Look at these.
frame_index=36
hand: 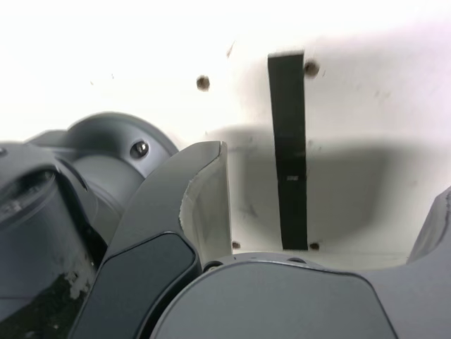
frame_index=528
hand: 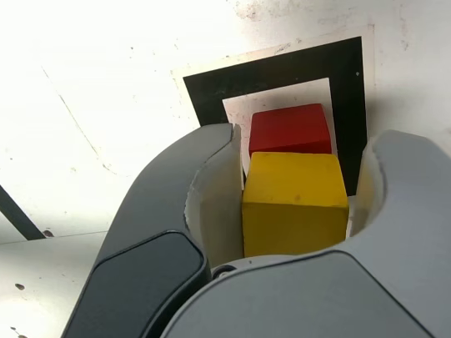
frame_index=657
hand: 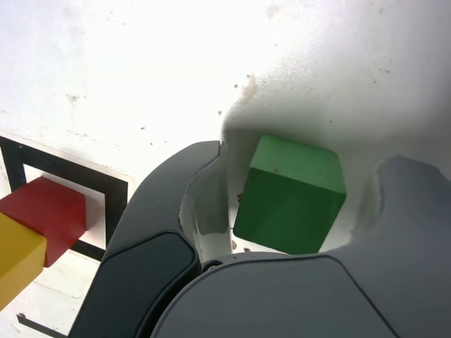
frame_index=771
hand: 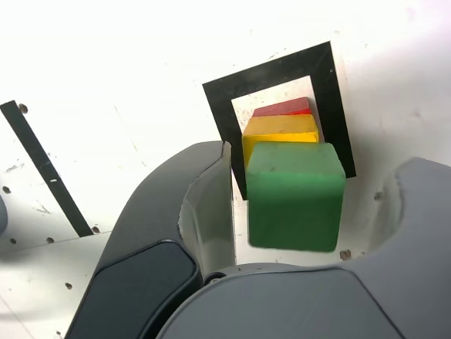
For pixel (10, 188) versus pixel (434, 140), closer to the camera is pixel (434, 140).
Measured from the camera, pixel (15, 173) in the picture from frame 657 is 8 inches away.
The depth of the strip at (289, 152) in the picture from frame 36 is 7 inches.
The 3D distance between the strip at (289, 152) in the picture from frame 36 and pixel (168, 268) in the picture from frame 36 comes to 5 inches.
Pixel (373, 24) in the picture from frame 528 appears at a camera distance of 6 inches.
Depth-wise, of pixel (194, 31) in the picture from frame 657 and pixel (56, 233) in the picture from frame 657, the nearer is pixel (194, 31) in the picture from frame 657.
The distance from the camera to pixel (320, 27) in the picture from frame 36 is 6 inches.
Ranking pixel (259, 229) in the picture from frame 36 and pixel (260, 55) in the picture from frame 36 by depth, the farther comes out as pixel (259, 229) in the picture from frame 36.
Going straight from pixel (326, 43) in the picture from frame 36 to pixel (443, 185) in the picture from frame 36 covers 5 inches.
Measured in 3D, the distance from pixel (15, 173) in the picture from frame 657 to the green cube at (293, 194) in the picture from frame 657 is 9 inches.
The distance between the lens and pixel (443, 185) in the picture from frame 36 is 7 inches.
